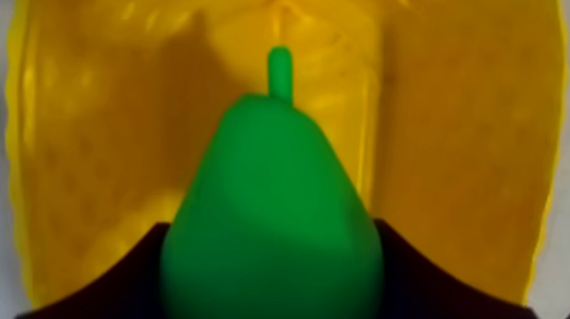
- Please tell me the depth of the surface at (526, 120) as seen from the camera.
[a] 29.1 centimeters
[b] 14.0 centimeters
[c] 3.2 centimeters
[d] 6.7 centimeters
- b
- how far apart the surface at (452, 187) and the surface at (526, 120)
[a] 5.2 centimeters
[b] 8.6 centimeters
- a
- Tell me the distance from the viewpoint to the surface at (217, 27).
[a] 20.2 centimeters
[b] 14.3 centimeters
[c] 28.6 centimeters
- a
